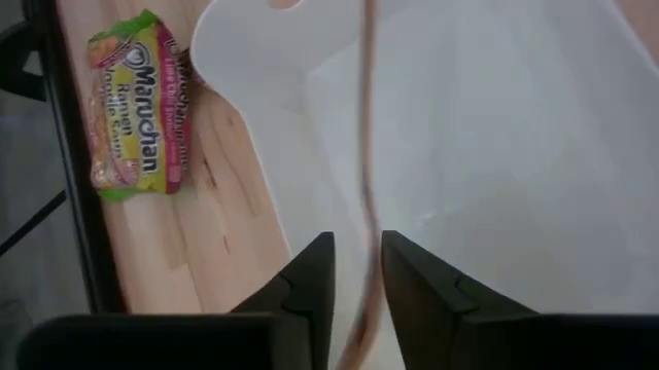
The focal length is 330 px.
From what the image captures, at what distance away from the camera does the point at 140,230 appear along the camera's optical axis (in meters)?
0.299

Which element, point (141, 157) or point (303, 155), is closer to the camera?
point (303, 155)

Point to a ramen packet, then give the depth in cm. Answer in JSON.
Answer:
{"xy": [139, 103], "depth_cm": 24.3}

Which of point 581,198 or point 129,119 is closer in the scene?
point 581,198

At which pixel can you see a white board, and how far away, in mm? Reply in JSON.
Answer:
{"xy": [484, 154], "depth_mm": 166}

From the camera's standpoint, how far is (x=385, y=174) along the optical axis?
0.188 metres

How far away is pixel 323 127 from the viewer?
0.691 feet

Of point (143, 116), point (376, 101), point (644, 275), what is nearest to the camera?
point (644, 275)

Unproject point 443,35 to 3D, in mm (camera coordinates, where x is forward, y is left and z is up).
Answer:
(179, -60, 83)

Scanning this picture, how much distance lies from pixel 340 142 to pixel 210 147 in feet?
0.383

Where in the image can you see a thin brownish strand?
(368, 154)

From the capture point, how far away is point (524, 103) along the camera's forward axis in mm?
160

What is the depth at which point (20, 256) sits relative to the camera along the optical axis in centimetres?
224.3

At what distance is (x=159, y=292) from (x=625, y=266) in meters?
0.312

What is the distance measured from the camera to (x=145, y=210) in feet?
0.975

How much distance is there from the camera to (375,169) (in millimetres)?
191

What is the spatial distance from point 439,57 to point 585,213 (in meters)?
0.104

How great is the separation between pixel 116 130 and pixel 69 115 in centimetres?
16.5

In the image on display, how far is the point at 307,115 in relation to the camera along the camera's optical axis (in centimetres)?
21.6

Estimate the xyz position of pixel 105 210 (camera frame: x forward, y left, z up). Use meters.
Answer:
(0.327, 0.224, -0.022)
